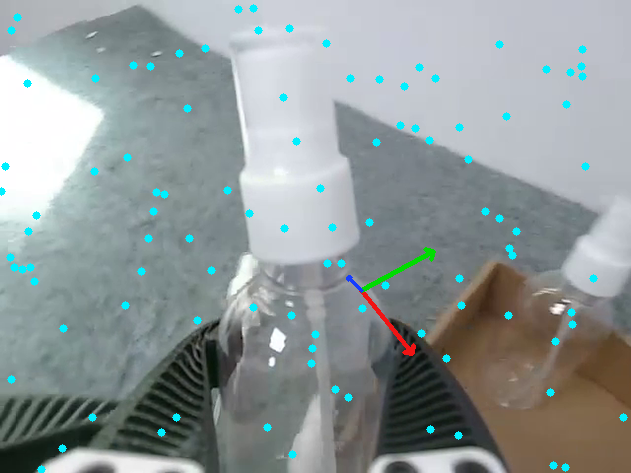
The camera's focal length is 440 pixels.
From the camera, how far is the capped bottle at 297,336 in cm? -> 9.5 cm
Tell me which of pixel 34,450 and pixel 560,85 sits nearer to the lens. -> Pixel 34,450
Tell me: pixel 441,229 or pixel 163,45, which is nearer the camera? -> Pixel 441,229
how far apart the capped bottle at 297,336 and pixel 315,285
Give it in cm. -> 1.3 cm
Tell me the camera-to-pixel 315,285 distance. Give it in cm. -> 9.2 cm
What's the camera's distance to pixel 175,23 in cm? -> 60.1 cm
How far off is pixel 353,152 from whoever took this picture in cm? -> 43.9 cm
